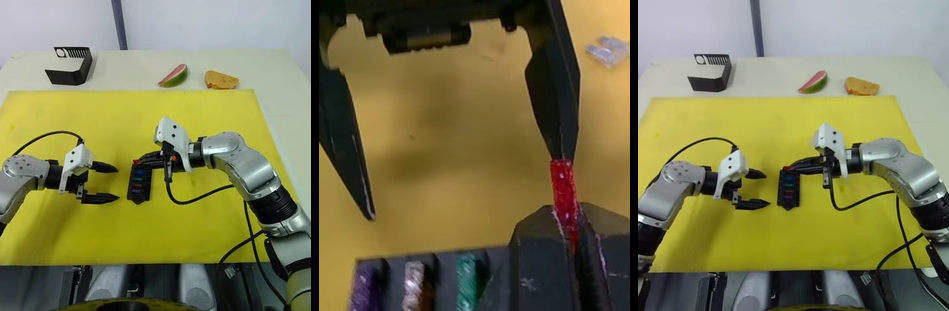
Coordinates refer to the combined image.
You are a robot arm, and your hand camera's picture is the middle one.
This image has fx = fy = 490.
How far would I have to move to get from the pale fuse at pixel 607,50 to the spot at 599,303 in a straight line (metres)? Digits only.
0.217
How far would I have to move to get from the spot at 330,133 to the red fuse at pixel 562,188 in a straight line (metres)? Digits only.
0.109
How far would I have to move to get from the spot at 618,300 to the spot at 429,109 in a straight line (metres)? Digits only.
0.191
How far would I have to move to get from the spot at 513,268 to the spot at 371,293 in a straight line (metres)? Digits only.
0.101
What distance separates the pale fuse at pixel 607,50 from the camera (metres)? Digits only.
0.259
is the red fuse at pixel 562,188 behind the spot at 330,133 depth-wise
no
